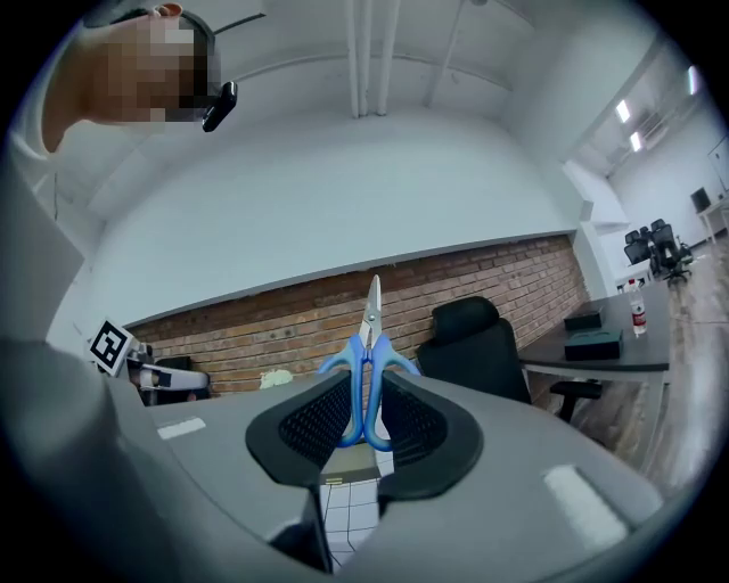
**Question:** Need to know if the spot at (422, 158) is further from the camera than the spot at (242, 341). True or false?
**Answer:** true

**Question:** If I'm looking through this camera, how far away is the spot at (515, 241)? Tell me briefly.
**Answer:** About 39.4 inches.

**Question:** Which of the spot at (452, 179) or the spot at (259, 328) is the shorter distance from the camera? Tell me briefly.
**Answer:** The spot at (259, 328) is closest.

**Question:** What's the depth of the spot at (381, 236) in this frame? Tell me briefly.
**Answer:** Looks like 31.5 inches.

**Question:** Depth estimate for the spot at (269, 323), please. Tell me briefly.
**Answer:** It's about 31.8 inches away.

